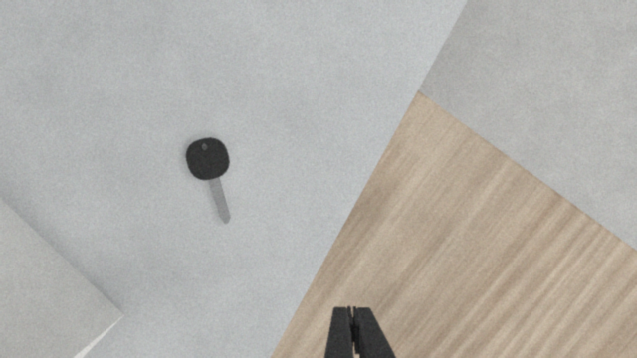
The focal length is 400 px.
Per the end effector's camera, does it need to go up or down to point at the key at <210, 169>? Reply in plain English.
Seen from the hand camera, aiming at the key at <210, 169> calls for a shift up.
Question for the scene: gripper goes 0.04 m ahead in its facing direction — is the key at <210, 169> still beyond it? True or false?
True.
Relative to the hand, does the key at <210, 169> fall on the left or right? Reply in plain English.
Relative to the end effector, the key at <210, 169> falls on the left.
